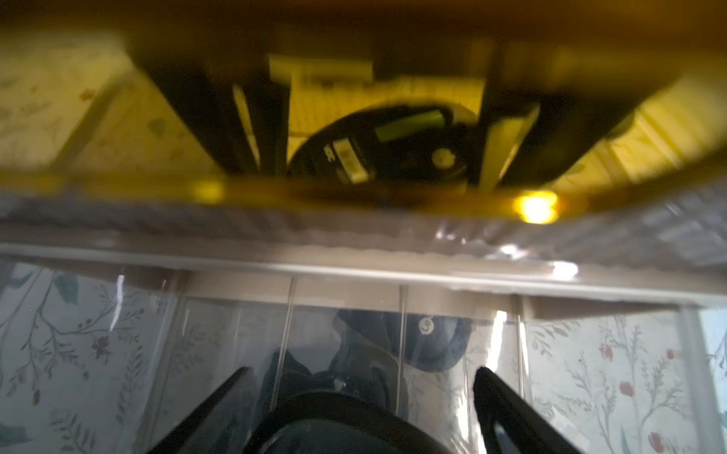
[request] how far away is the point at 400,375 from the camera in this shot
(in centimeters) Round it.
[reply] Somewhere near 18 cm.
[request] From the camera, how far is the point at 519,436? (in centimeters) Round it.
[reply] Close to 7 cm.
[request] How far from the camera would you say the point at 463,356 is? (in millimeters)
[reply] 185 mm or so.
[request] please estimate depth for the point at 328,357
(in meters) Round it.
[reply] Estimated at 0.18 m.
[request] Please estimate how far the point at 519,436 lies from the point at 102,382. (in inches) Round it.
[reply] Around 10 in, point to point.
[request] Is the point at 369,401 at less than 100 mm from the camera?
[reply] No
